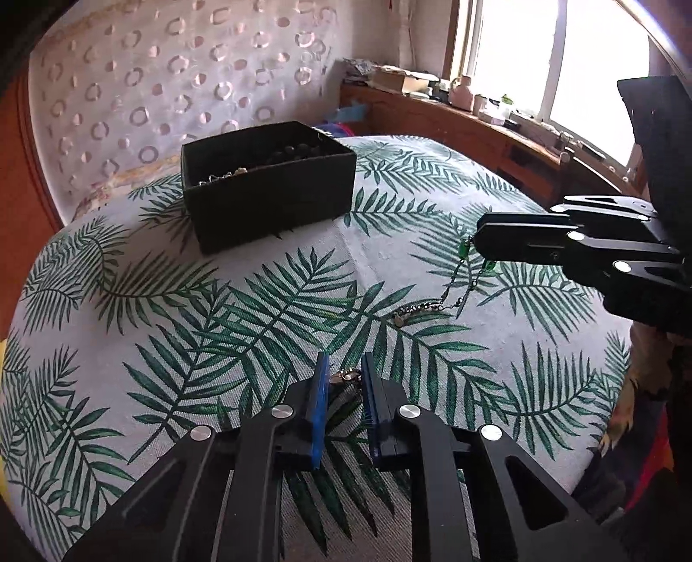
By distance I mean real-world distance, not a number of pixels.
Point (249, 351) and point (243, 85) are 209 cm apart.
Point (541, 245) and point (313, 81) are 224 cm apart.
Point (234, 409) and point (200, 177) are 23 cm apart.
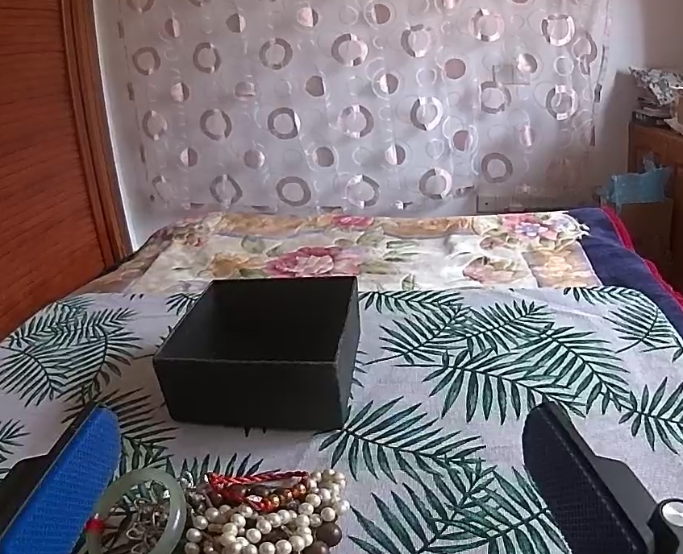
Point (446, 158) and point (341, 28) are 74 cm apart.
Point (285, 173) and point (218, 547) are 213 cm apart.
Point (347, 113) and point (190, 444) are 198 cm apart.
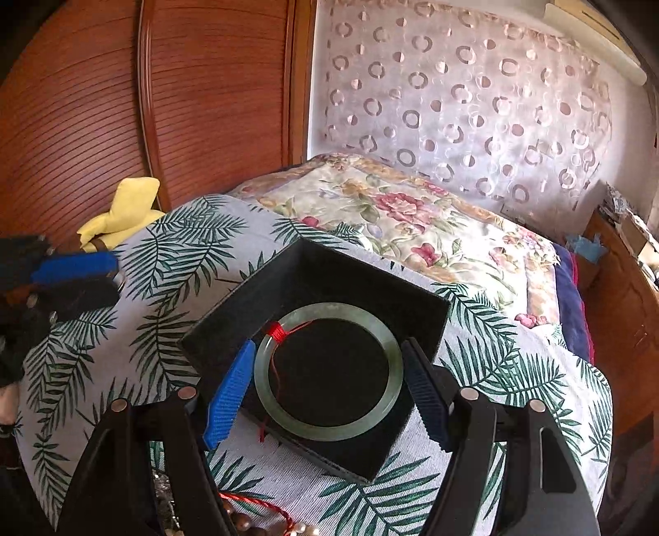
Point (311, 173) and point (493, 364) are 103 cm apart.
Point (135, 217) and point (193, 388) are 60 cm apart.
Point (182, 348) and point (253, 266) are 14 cm apart.
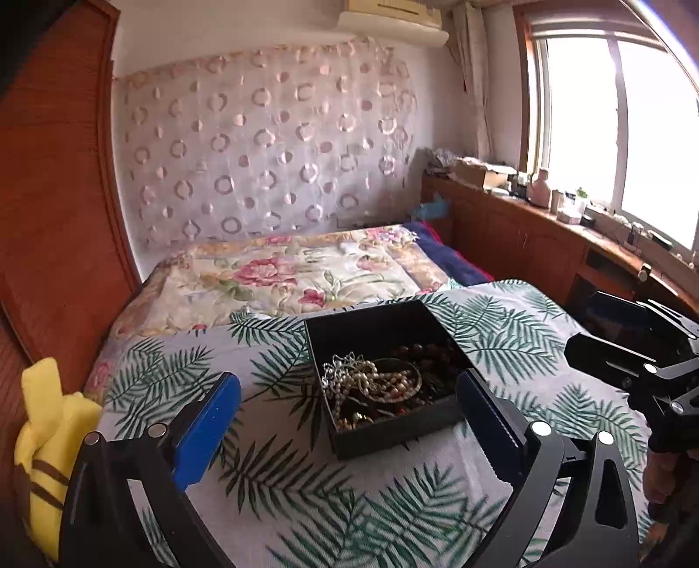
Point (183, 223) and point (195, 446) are 214 cm apart.
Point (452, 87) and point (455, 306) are 237 cm apart.
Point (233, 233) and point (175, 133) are 94 cm apart.
